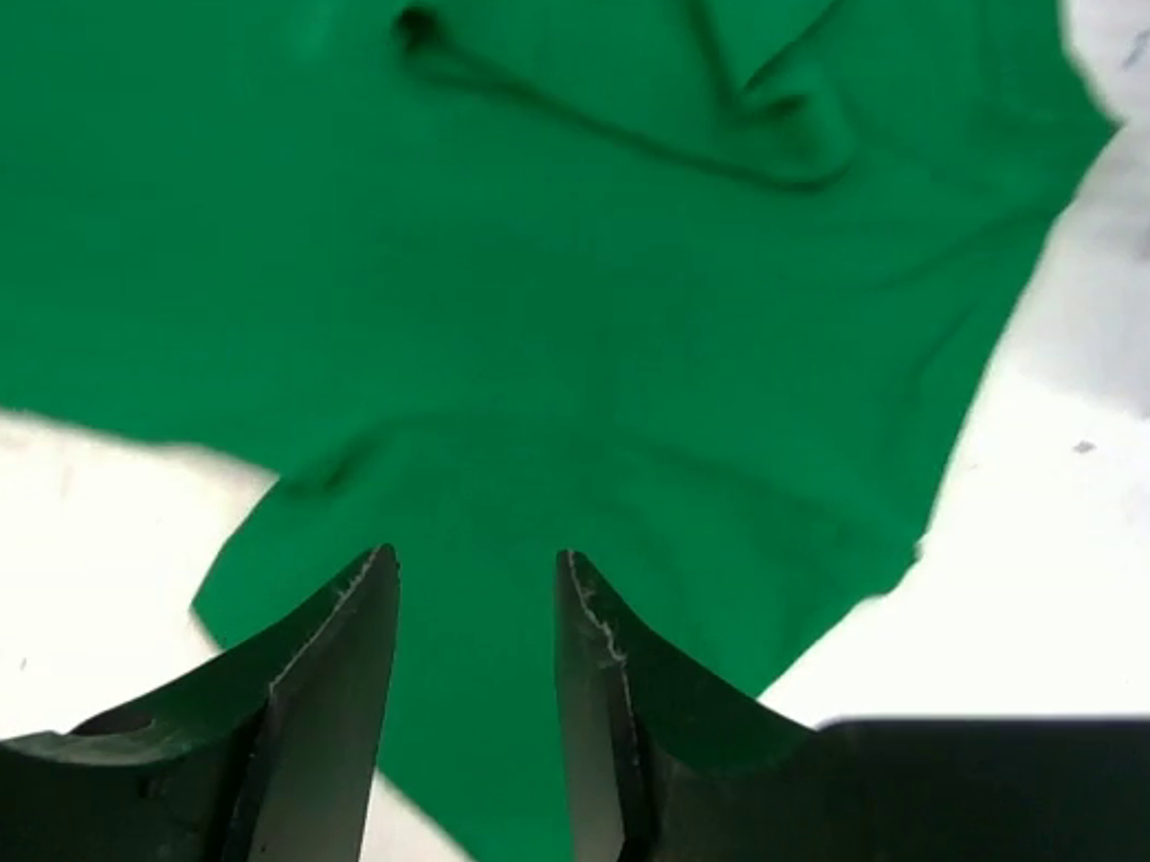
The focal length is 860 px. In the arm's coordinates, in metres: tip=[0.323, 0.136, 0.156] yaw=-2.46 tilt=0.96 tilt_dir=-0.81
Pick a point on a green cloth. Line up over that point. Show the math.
Green cloth: at (618, 249)
Spot straight below the gripper: (540, 555)
Error right in the image ≈ 0.026 m
Error up in the image ≈ 0.100 m
Image right, in the arm's axes = (cos(yaw), sin(yaw)) = (cos(-2.46), sin(-2.46)) = (-0.777, -0.630)
Image up, in the arm's axes = (-sin(yaw), cos(yaw)) = (0.630, -0.777)
Move = error right · image right + error up · image up = 0.026 · (-0.777, -0.630) + 0.100 · (0.630, -0.777) = (0.043, -0.094) m
Target = tip + move = (0.323, 0.136) + (0.043, -0.094) = (0.366, 0.042) m
Distance to move = √(0.043² + (-0.094)²) = 0.103 m
Lined up before the move (within 0.02 m)? 0.103 ≥ 0.02, so no
